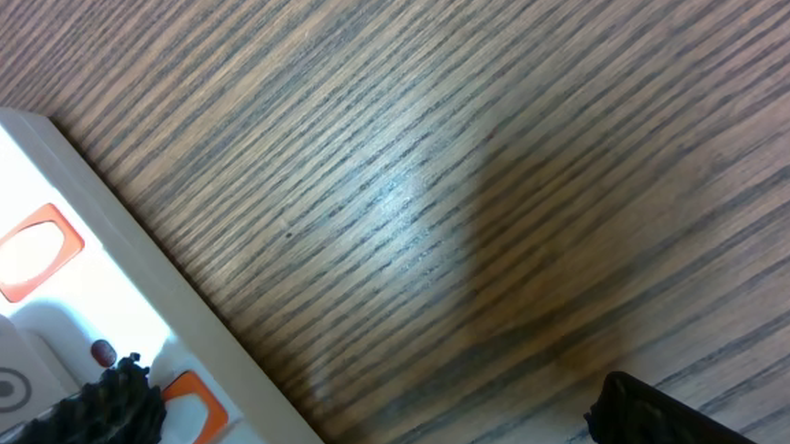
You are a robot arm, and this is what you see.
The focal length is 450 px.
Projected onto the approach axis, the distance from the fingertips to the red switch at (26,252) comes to 23 mm.
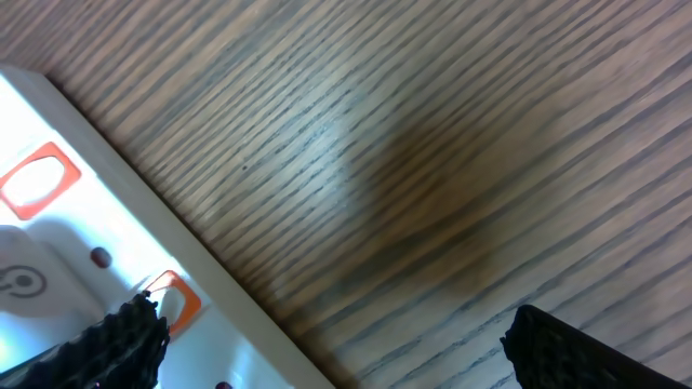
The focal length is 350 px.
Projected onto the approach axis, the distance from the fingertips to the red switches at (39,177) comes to 27 mm.
